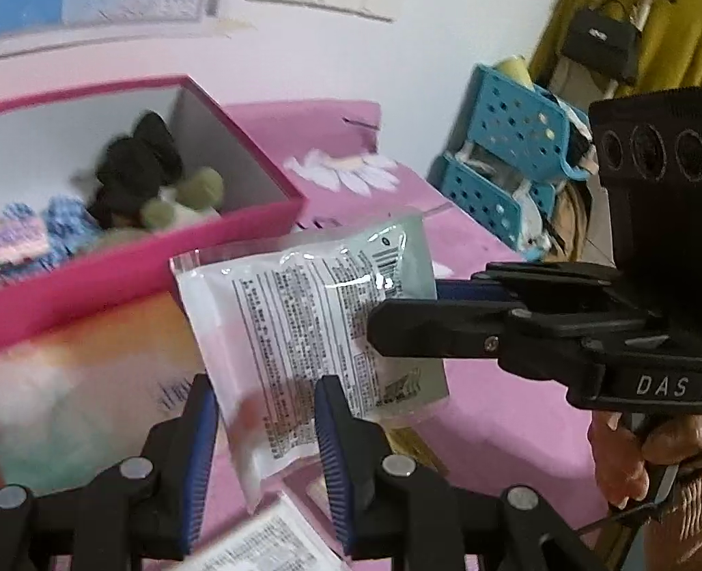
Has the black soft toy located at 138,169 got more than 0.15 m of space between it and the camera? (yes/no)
Yes
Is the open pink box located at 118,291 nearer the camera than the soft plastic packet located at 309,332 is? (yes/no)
No
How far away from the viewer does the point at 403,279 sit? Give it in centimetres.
Approx. 14.4 cm
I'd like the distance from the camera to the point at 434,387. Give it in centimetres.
Approx. 15.8 cm
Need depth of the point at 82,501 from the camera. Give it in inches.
Approx. 2.3 in
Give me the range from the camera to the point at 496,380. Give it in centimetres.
Approx. 34.8 cm
